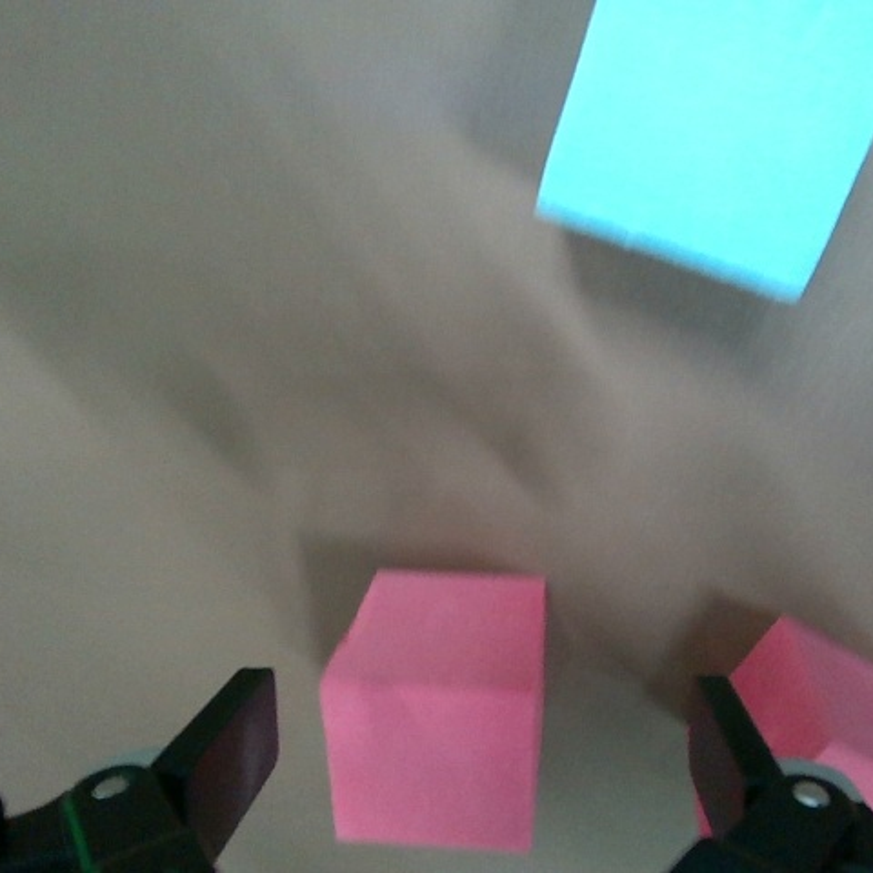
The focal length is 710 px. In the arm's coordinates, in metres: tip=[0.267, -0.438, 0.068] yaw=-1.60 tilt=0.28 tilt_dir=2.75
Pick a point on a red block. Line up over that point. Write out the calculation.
Red block: at (433, 682)
Spot straight below the gripper: (521, 551)
Error right in the picture ≈ -0.017 m
Error up in the picture ≈ -0.007 m
Picture right, in the arm's axes = (cos(yaw), sin(yaw)) = (cos(-1.60), sin(-1.60)) = (-0.029, -1.000)
Picture up, in the arm's axes = (-sin(yaw), cos(yaw)) = (1.000, -0.029)
Move = error right * picture right + error up * picture up = -0.017 * (-0.029, -1.000) + (-0.007) * (1.000, -0.029) = (-0.007, 0.017) m
Target = tip + move = (0.267, -0.438) + (-0.007, 0.017) = (0.260, -0.421) m
Length of the move = sqrt((-0.007)^2 + 0.017^2) = 0.018 m
Already lined up (within 0.02 m)? 0.018 < 0.02, so yes
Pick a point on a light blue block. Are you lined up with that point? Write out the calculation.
Light blue block: at (719, 122)
Spot straight below the gripper: (521, 551)
Error right in the picture ≈ 0.046 m
Error up in the picture ≈ 0.125 m
Picture right, in the arm's axes = (cos(yaw), sin(yaw)) = (cos(-1.60), sin(-1.60)) = (-0.029, -1.000)
Picture up, in the arm's axes = (-sin(yaw), cos(yaw)) = (1.000, -0.029)
Move = error right * picture right + error up * picture up = 0.046 * (-0.029, -1.000) + 0.125 * (1.000, -0.029) = (0.124, -0.050) m
Target = tip + move = (0.267, -0.438) + (0.124, -0.050) = (0.391, -0.488) m
Length of the move = sqrt(0.124^2 + (-0.050)^2) = 0.134 m
Lined up (within 0.02 m)? 0.134 >= 0.02, so no
